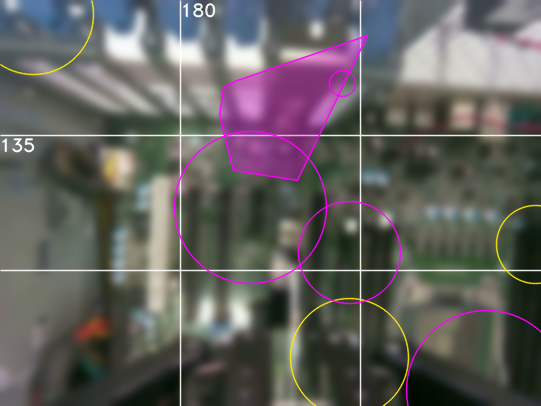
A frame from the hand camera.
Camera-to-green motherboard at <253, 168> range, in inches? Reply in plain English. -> 8.7 in from the camera.
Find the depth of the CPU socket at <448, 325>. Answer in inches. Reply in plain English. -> Roughly 9.0 in from the viewpoint.
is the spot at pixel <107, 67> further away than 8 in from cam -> no
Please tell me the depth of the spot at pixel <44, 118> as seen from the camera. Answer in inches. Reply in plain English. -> Close to 6.2 in.
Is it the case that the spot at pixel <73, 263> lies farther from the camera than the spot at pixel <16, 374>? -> yes
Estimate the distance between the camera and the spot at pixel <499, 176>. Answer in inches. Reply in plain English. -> Depth: 8.9 in.
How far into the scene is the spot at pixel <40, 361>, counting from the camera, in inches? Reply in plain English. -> 6.5 in from the camera.
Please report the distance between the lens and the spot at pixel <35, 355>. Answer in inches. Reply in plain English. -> 6.4 in, roughly.
